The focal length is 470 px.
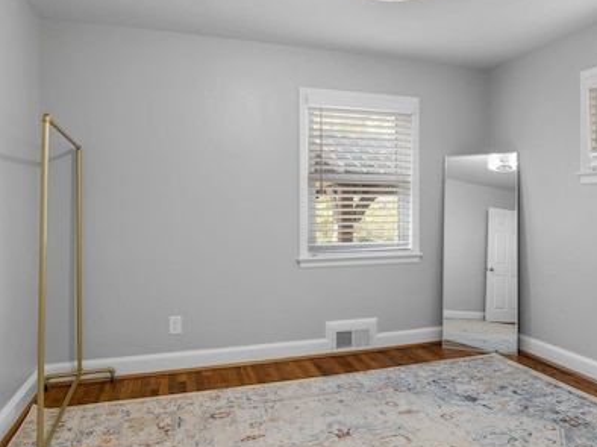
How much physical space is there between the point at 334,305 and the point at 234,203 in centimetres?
119

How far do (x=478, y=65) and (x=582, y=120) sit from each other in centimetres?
128

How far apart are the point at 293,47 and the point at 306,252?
5.53ft

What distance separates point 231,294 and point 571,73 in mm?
3102

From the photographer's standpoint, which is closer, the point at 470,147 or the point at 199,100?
the point at 199,100

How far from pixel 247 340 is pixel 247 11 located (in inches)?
95.8

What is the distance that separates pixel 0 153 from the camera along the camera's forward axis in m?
2.68

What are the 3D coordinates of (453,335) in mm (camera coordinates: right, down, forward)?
(1376, 981, 4061)

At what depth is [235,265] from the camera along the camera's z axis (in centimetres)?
373

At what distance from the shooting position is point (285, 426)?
267cm

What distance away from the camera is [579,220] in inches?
130

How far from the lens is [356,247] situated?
13.3 feet

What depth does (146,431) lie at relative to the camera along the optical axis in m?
2.67

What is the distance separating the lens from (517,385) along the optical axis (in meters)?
3.10

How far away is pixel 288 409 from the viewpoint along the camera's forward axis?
9.43ft

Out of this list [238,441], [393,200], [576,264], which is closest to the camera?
[238,441]

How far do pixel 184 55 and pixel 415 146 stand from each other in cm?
209

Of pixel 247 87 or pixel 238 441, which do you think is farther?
pixel 247 87

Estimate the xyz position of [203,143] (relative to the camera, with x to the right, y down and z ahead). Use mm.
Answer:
(-713, -622, 3621)

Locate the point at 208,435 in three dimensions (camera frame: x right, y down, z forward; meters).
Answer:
(-0.47, 1.12, 2.59)

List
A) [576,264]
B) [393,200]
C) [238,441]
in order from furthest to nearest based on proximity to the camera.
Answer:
1. [393,200]
2. [576,264]
3. [238,441]

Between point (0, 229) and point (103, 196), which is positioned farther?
point (103, 196)

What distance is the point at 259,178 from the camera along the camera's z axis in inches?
148
